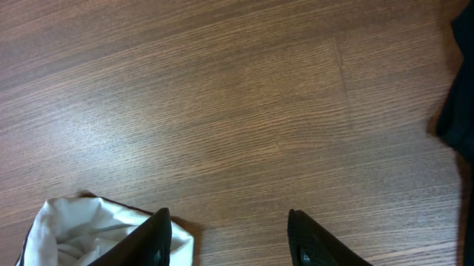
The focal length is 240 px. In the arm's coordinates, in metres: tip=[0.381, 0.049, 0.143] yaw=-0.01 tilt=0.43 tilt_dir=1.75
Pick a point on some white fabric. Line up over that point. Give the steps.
White fabric: pixel (81, 224)
Spot straight below the gripper: (248, 165)
Gap right in the image ≈ -0.186 m
Gap up in the image ≈ -0.072 m
Image right, in the arm's axes = (cos(yaw), sin(yaw)) = (cos(-0.01), sin(-0.01)) = (1.000, -0.010)
Image up, in the arm's axes = (-sin(yaw), cos(yaw)) = (0.010, 1.000)
Move = gap right × image right + gap up × image up = -0.186 × (1.000, -0.010) + (-0.072) × (0.010, 1.000) = (-0.187, -0.070) m
Target = tip + move = (0.381, 0.049) + (-0.187, -0.070) = (0.194, -0.021) m
Distance to move = √((-0.187)² + (-0.070)²) = 0.200 m
Already lined up (within 0.02 m)? 0.200 ≥ 0.02, so no
